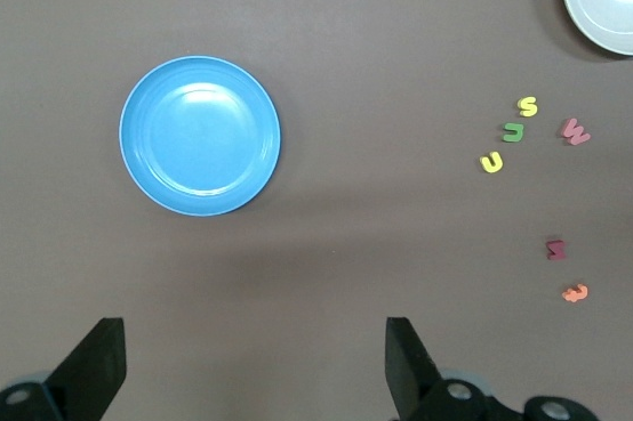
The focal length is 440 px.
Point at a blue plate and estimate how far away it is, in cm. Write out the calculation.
Position in the image: (198, 129)
Edge pixels: (142, 79), (257, 193)
Span in the image = √((257 − 142)² + (193 − 79)²) = 162 px
Actual span ≈ 19.9 cm
Depth = focal length × actual span ÷ span in the image = 440 × 19.9 ÷ 162 = 54.0 cm
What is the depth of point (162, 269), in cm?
59.1
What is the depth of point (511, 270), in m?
0.593
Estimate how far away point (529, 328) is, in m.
0.604
